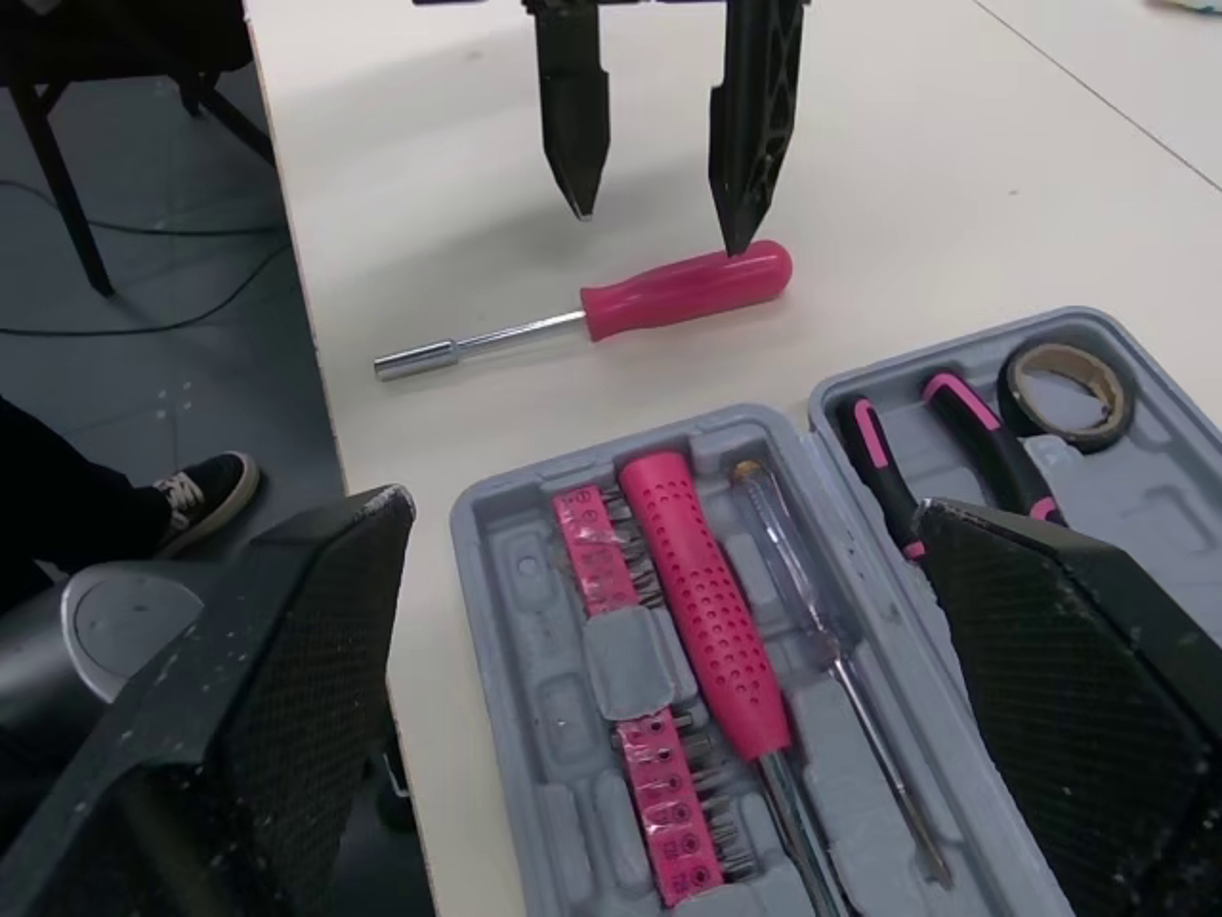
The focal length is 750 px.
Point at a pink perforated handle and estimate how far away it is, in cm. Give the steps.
Position in the image: (707, 285)
Endpoints: (586, 315), (792, 264)
Span in pixels = √((792 - 586)² + (315 - 264)²) = 212 px
Real span ≈ 8.6 cm
Distance from the camera = focal length × real span / span in pixels = 750 × 8.6 / 212 = 30.4 cm
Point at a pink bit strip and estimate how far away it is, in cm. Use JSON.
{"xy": [669, 810], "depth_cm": 19.9}
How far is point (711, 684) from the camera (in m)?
0.216
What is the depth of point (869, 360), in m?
0.289
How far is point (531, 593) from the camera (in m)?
0.247
